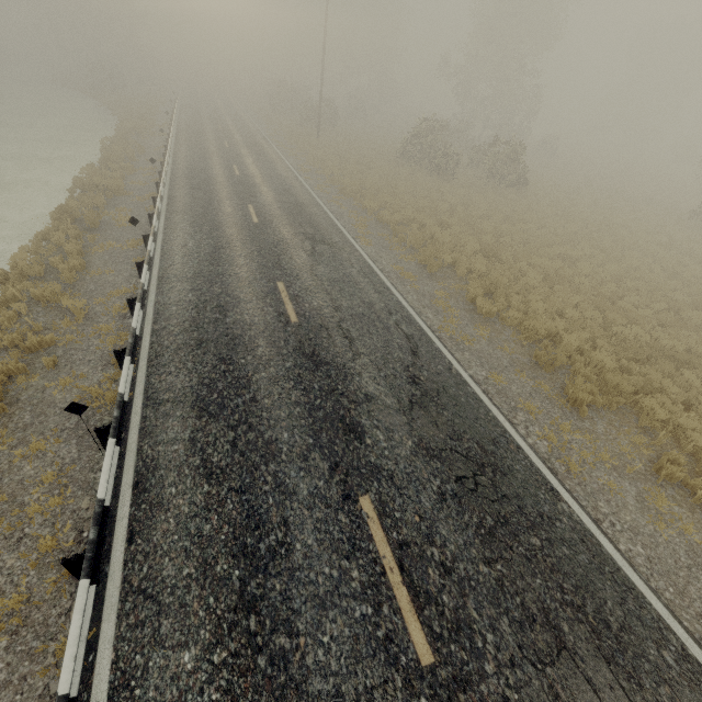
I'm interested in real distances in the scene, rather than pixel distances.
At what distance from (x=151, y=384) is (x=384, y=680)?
6.49 meters

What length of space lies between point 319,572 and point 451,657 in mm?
1914

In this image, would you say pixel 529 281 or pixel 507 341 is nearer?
pixel 507 341

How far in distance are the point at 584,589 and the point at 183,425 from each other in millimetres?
7104

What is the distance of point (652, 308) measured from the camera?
12.7m

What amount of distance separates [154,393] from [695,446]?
11.8m

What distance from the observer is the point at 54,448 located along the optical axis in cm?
628

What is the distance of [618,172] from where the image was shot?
111 ft

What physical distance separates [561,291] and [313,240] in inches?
378

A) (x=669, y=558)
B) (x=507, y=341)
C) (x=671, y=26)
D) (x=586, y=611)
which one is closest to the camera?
(x=586, y=611)

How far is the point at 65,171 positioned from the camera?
783 inches

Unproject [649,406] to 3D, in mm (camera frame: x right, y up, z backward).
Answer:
(6846, -1269, -8039)

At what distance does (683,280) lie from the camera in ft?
49.3

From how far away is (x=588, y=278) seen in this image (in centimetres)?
1445

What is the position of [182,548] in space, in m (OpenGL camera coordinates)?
(-2.42, -2.85, -5.05)

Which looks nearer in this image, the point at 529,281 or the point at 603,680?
the point at 603,680

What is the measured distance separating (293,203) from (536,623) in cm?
1745

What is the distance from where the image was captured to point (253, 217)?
49.6 ft

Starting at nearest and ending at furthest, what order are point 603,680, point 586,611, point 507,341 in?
point 603,680 → point 586,611 → point 507,341

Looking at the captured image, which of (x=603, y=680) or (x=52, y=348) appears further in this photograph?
(x=52, y=348)

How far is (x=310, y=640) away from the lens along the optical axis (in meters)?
4.36

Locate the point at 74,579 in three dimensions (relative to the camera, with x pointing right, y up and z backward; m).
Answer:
(-3.79, -3.13, -4.80)

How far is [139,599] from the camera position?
457cm
